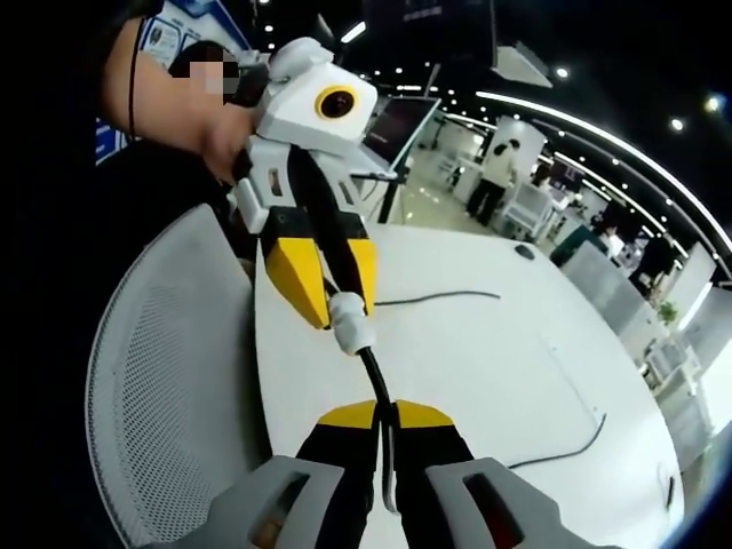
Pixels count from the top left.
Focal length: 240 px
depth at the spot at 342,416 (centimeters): 8.3
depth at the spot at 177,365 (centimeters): 17.1
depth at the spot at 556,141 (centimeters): 368.2
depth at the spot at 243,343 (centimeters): 30.0
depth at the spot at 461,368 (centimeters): 36.1
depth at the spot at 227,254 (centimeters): 32.0
